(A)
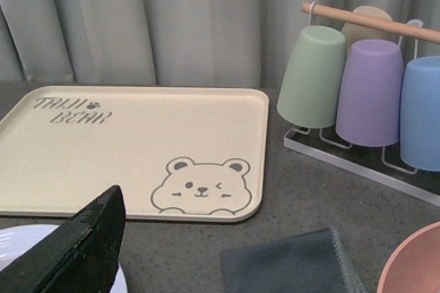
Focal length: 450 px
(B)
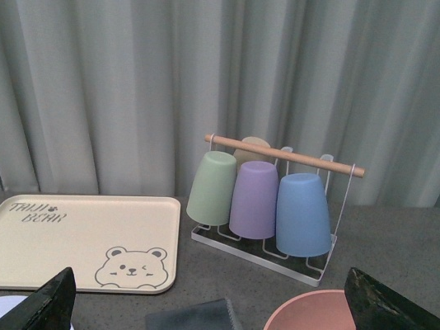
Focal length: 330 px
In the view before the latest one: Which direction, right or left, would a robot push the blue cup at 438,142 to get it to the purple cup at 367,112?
left

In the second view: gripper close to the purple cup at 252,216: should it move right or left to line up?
right

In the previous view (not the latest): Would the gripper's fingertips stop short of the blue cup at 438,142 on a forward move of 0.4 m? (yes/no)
no

